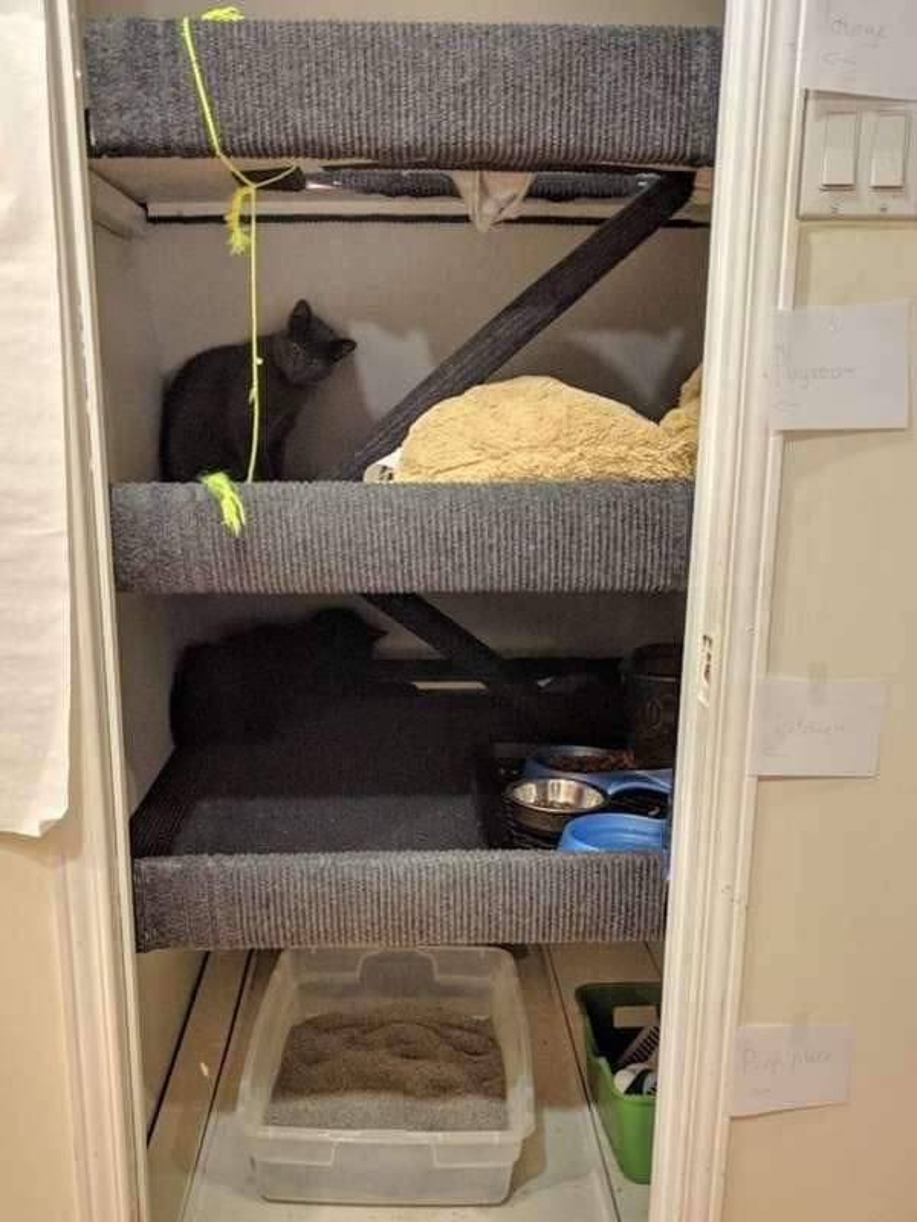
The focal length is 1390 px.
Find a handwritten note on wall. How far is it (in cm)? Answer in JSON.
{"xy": [818, 727], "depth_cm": 134.6}
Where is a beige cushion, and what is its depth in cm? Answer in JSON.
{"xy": [547, 437], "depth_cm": 140.8}
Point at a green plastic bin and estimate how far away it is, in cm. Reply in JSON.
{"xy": [599, 1073], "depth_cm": 169.4}
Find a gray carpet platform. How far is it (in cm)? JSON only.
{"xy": [411, 90], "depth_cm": 129.3}
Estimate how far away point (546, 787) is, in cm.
171.4
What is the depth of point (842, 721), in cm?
134.6
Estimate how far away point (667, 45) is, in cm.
129.7
